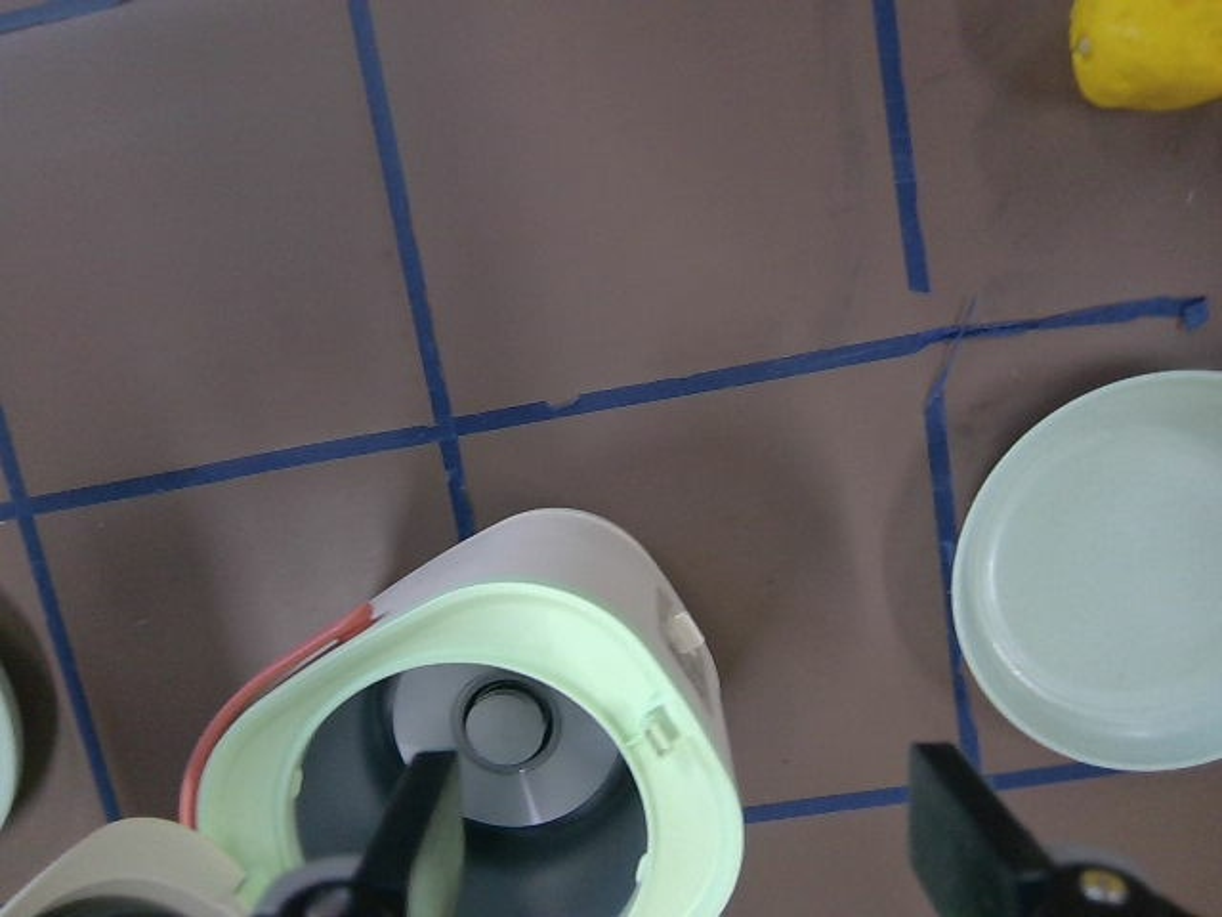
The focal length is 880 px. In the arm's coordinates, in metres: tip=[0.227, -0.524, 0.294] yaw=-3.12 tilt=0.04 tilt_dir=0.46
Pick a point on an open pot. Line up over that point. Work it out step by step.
Open pot: pixel (501, 734)
Where the gripper would land: (662, 508)
Gap right in the picture ≈ -0.079 m
Gap up in the picture ≈ -0.101 m
Picture right, in the arm's axes = (cos(yaw), sin(yaw)) = (cos(-3.12), sin(-3.12)) = (-1.000, -0.022)
Picture up, in the arm's axes = (-sin(yaw), cos(yaw)) = (0.022, -1.000)
Move = gap right × picture right + gap up × picture up = -0.079 × (-1.000, -0.022) + (-0.101) × (0.022, -1.000) = (0.077, 0.103) m
New position = tip + move = (0.227, -0.524) + (0.077, 0.103) = (0.304, -0.421) m
Distance to move = √(0.077² + 0.103²) = 0.129 m
Lined up already (within 0.02 m)? 0.129 ≥ 0.02, so no
